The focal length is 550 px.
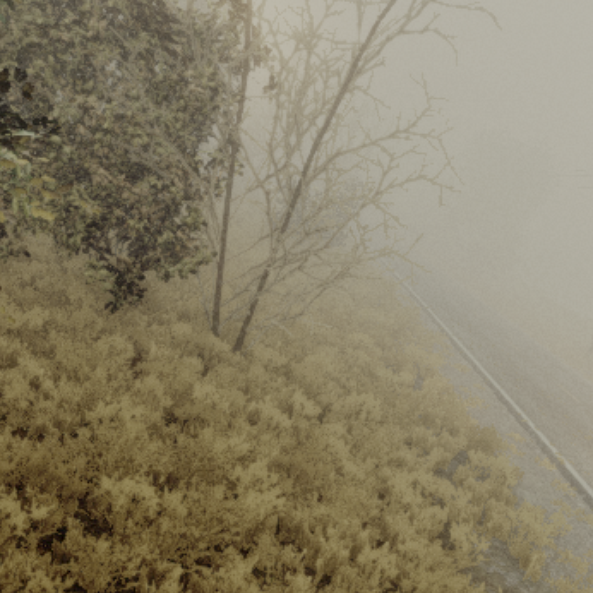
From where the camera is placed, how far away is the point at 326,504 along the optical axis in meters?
5.94

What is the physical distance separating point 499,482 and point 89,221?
7.24 m

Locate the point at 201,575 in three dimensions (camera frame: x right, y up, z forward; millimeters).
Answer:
(-846, -2570, 4973)

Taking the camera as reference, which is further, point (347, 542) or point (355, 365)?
point (355, 365)

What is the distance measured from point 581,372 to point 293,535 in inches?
897

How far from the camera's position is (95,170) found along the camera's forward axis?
856 centimetres

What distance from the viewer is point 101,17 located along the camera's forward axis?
8.09 metres

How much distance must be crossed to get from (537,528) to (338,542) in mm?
2782

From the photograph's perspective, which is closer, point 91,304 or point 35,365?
point 35,365

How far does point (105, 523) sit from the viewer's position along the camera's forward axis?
5.30 metres

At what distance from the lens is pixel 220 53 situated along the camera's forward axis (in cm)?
857

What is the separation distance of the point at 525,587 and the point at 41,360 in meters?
6.52

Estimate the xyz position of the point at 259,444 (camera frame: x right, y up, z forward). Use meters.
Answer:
(-0.44, -1.95, 7.08)

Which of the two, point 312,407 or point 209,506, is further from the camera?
point 312,407

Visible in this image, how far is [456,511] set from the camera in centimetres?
699

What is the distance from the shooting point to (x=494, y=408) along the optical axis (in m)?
13.0

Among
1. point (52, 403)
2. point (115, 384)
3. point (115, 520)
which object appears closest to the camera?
point (115, 520)

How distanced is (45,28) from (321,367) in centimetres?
608

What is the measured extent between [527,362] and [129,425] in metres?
17.2

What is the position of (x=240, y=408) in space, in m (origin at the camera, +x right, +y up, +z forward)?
(-0.74, -1.64, 7.92)

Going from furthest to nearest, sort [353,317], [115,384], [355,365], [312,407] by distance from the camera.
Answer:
[353,317]
[355,365]
[312,407]
[115,384]

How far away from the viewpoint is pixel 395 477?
7.46 metres
